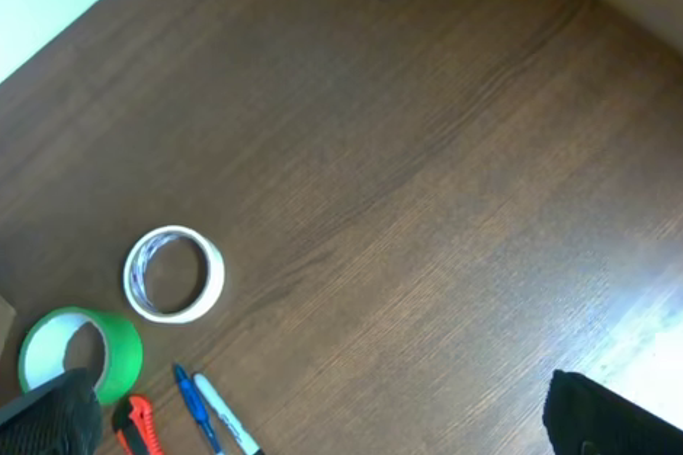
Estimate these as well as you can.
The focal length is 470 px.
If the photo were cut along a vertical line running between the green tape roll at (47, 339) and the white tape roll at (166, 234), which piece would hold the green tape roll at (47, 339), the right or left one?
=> Left
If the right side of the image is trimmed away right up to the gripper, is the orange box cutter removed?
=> No
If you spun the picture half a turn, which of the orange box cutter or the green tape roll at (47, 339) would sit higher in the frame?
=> The orange box cutter
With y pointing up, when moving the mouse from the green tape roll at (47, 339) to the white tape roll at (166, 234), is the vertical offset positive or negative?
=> Positive
